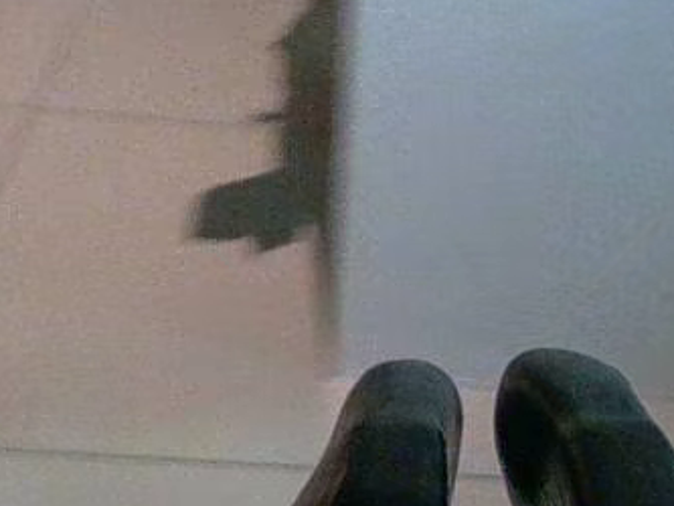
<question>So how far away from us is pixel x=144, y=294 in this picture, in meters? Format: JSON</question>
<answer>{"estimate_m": 0.917}</answer>
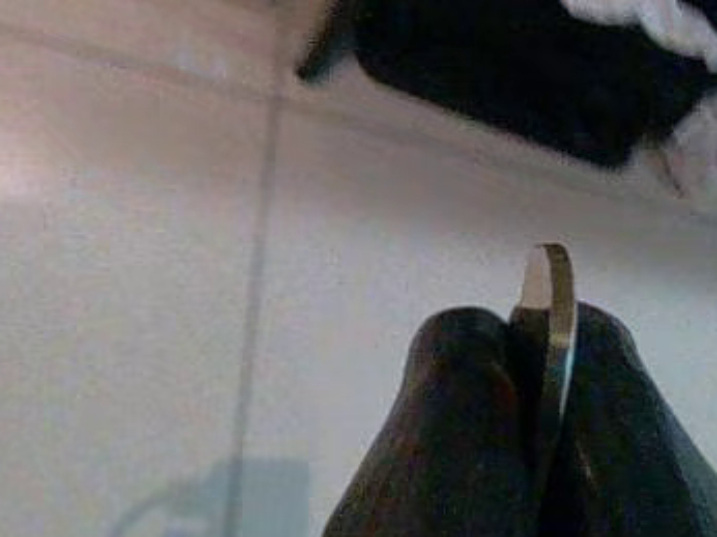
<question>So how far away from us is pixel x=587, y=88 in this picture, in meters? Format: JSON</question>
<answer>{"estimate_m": 0.883}</answer>
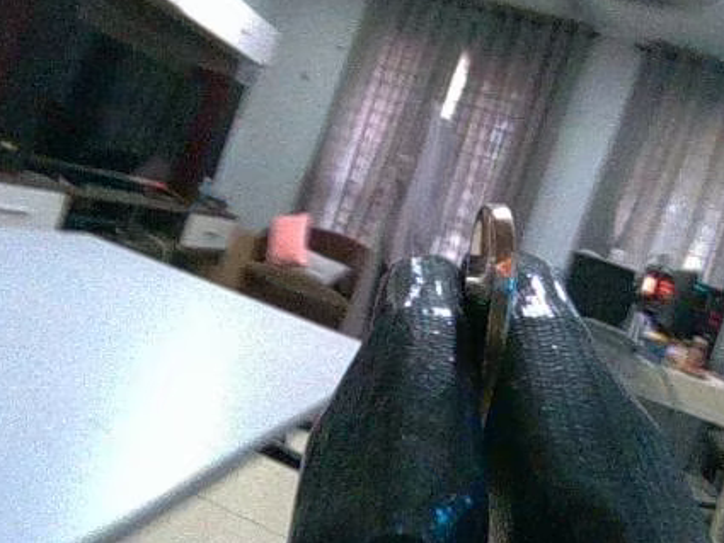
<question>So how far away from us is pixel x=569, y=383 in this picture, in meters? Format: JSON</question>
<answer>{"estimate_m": 0.066}</answer>
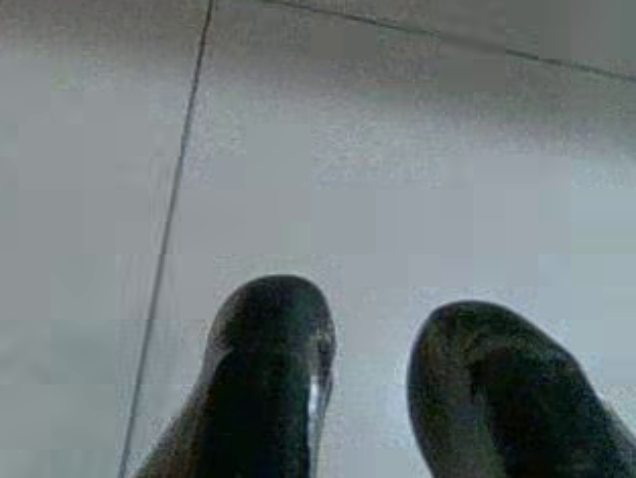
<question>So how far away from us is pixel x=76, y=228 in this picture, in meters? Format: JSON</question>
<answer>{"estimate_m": 0.698}</answer>
